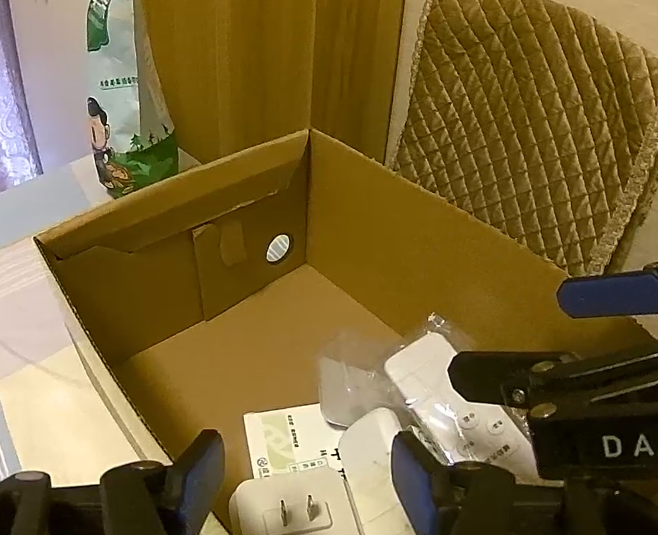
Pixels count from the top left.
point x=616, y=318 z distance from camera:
246 mm
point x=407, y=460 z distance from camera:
117 mm
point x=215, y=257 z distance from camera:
372 mm
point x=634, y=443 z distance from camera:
99 mm
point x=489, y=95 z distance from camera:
724 mm
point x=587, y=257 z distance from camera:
662 mm
